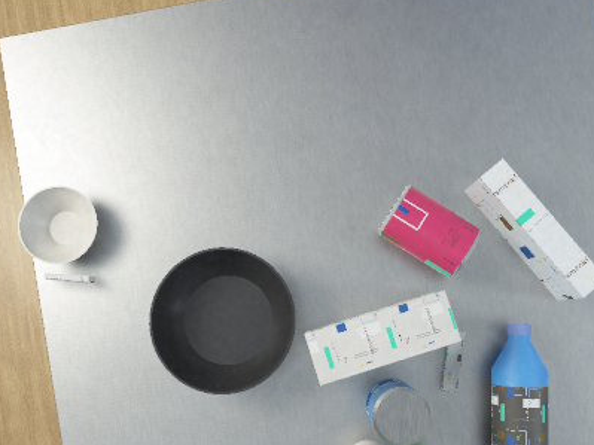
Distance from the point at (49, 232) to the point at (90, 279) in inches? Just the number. 3.4
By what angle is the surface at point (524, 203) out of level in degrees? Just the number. 0
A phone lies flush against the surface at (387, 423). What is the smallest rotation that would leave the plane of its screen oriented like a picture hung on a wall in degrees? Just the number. 90
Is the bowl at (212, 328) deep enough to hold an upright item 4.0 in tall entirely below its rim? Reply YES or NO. NO.
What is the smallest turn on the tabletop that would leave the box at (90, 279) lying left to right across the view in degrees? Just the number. 4
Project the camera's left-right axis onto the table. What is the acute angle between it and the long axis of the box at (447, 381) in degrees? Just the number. 81
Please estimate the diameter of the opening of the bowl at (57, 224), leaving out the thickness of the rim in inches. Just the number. 3.8
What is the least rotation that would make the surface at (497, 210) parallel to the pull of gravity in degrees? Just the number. 1
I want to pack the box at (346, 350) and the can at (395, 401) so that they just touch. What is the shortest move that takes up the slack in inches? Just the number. 1.1
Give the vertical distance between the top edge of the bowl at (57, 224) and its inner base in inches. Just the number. 1.3
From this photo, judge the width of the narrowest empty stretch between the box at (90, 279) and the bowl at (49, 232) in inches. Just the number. 0.6
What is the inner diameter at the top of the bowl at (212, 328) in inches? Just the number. 6.8
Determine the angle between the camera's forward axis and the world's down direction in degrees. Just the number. 8
